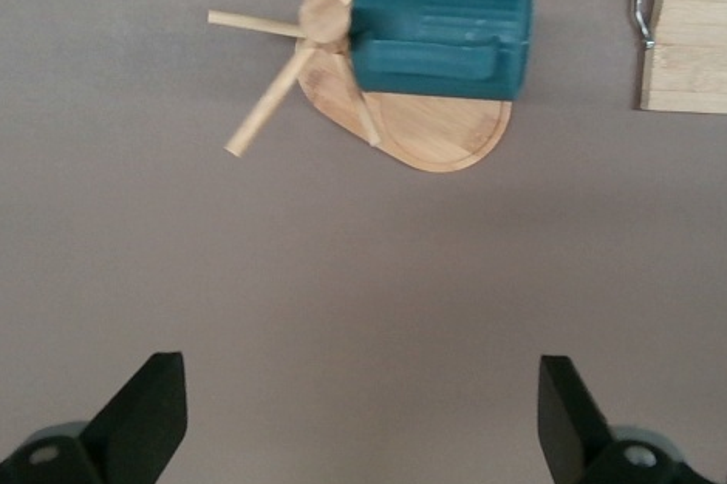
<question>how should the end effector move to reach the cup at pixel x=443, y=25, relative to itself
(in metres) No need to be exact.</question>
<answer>right by 0.03, then up by 0.12, then forward by 0.19</answer>
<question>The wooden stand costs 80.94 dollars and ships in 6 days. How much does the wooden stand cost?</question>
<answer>The wooden stand costs 80.94 dollars.</answer>
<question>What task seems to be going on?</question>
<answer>Possibly reaching for tabletop objects with a gripper.</answer>
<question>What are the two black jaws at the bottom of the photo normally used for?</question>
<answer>They are used for gripping and picking things up.</answer>
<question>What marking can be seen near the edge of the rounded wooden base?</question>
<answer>A thin curved line runs along near its edge.</answer>
